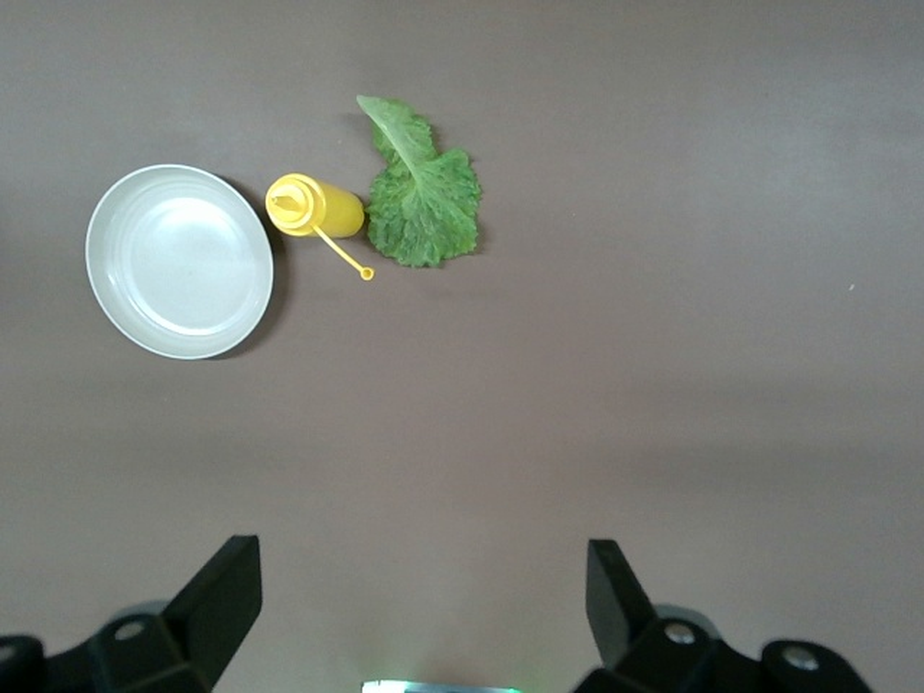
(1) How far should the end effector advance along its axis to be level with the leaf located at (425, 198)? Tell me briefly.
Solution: 0.404 meters in the pointing direction.
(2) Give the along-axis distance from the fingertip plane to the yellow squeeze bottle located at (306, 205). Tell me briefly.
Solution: 0.283 meters.
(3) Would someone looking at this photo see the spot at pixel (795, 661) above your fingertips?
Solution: No.
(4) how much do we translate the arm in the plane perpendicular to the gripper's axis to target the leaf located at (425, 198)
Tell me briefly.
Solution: About 0.025 meters to the left and 0.161 meters up.
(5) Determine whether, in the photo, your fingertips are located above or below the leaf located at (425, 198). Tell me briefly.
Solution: In the photo, the fingertips are below the leaf located at (425, 198).
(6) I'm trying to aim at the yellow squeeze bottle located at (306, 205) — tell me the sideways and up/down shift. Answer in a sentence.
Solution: Move 0.108 meters to the left and 0.138 meters up to align with the yellow squeeze bottle located at (306, 205).
